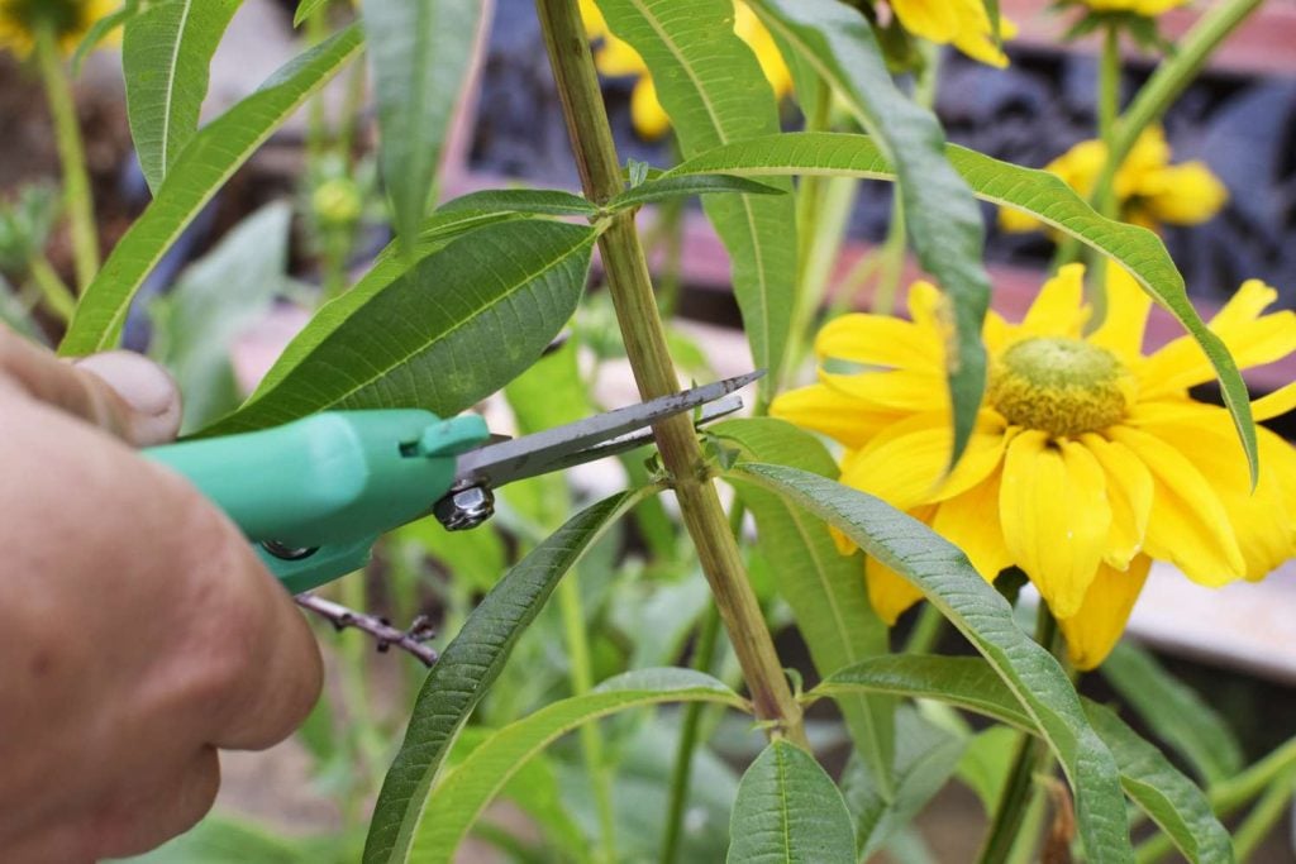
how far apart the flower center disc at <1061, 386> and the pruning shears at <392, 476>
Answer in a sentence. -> I get 5.9 inches.
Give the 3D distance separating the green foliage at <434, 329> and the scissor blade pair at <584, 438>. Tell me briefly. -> 1.3 inches
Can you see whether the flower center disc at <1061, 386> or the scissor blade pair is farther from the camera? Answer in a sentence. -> It would be the flower center disc.
